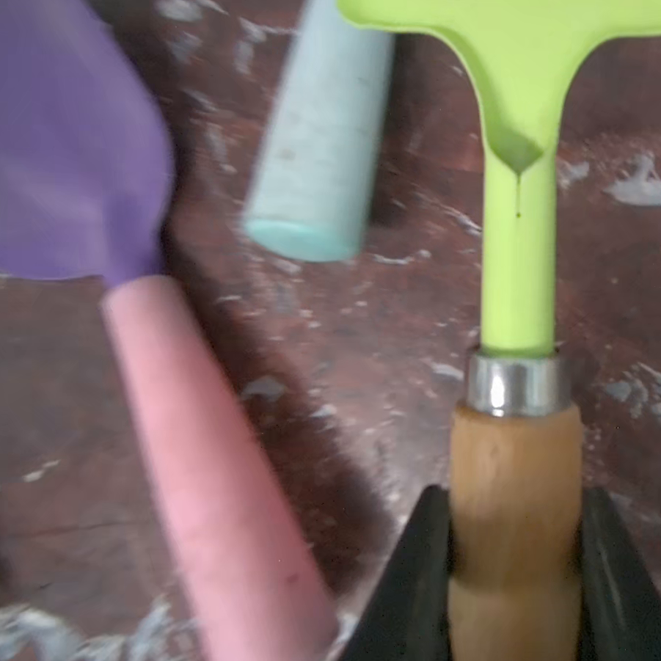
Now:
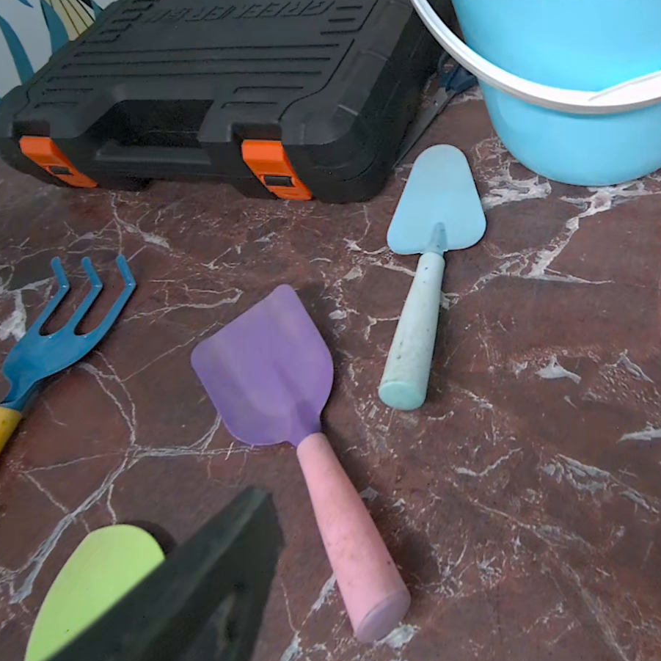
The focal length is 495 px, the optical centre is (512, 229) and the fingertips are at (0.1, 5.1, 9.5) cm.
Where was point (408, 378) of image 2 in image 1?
[309, 215]
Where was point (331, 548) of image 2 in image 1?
[174, 546]
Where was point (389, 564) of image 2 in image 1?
[297, 576]
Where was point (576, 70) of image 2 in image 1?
out of view
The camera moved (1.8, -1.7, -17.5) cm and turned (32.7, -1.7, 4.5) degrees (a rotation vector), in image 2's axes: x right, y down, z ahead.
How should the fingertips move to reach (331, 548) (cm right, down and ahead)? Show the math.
Same point in image 1: (174, 546)
Lens distortion: small
With the camera's turn undone = (174, 546) rotated by (-32.7, 1.7, -4.5) degrees = (-71, 1351)
Parallax in y = 1351 - 548 = 803 px
Pixels from centre = 1351 - 229 = 1122 px
Depth = (focal length * move down - pixels from centre * move ahead) / parallax = (495 * (-1.7) - 1122 * (-17.5)) / 803 = (-841.5 - (-19635)) / 803 = 18793.5 / 803 = 23.4 cm
Right of the camera ≈ -8.6 cm
Down from the camera ≈ 14.1 cm
Offset = (right, down, depth) - fingertips = (-8.6, 14.1, 23.4) - (0.1, 5.1, 9.5) = (-8.7, 9.0, 13.9) cm
Is that point where the fingertips would close? no
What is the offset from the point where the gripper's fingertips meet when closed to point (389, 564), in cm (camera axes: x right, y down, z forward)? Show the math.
Same point in image 1: (297, 576)
Lens distortion: small
With the camera's turn undone = (297, 576) rotated by (-32.7, 1.7, -4.5) degrees = (153, 1467)
Parallax in y = 1467 - 564 = 903 px
Pixels from centre = 1467 - 229 = 1238 px
Depth = (focal length * move down - pixels from centre * move ahead) / parallax = (495 * (-1.7) - 1238 * (-17.5)) / 903 = (-841.5 - (-21665)) / 903 = 20823.5 / 903 = 23.1 cm
Right of the camera ≈ -5.7 cm
Down from the camera ≈ 14.6 cm
Offset = (right, down, depth) - fingertips = (-5.7, 14.6, 23.1) - (0.1, 5.1, 9.5) = (-5.8, 9.5, 13.6) cm
Is that point where the fingertips would close? no
